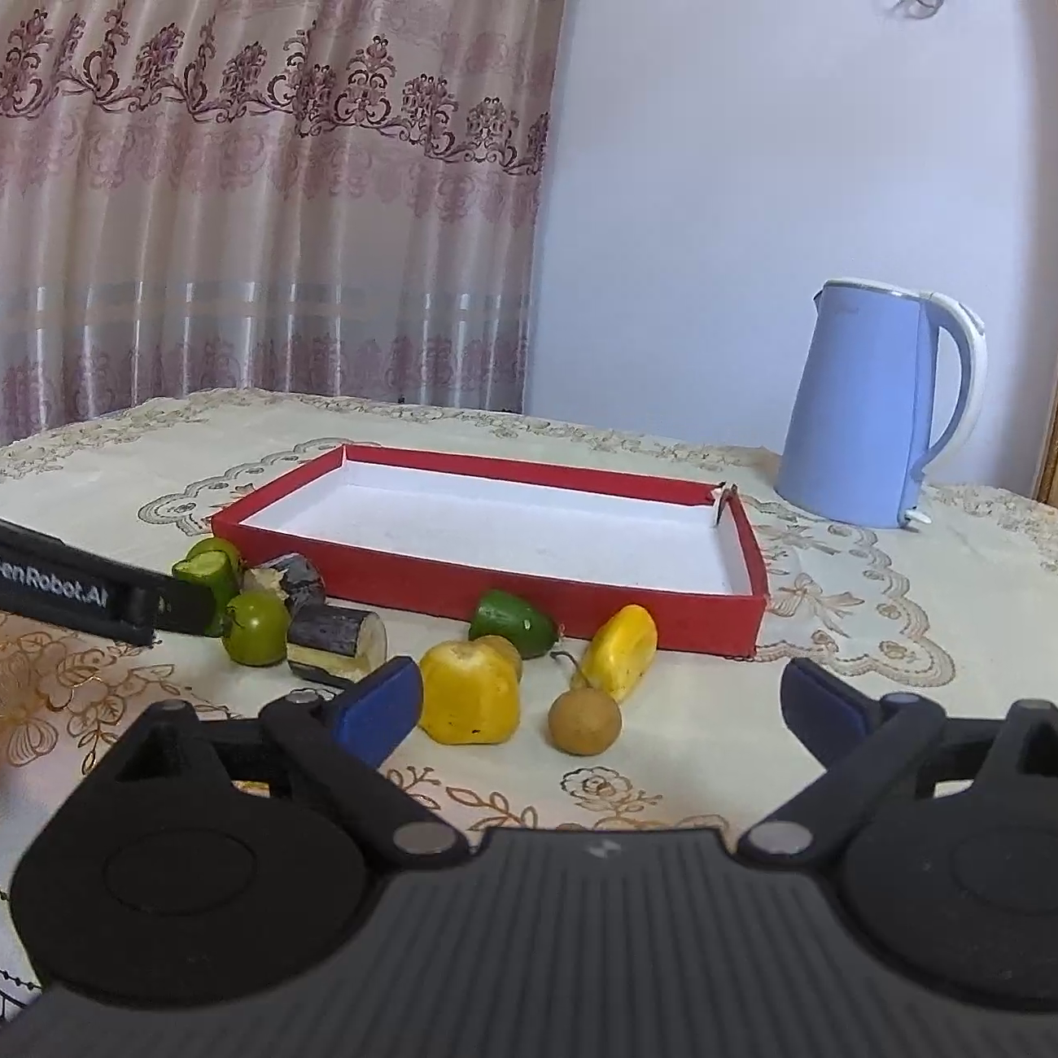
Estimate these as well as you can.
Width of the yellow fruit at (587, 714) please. Looks like 0.027 meters.
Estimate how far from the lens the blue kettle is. Maybe 0.528 meters.
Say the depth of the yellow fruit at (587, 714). Roughly 0.212 meters from the viewpoint.
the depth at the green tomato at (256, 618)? About 0.229 meters.
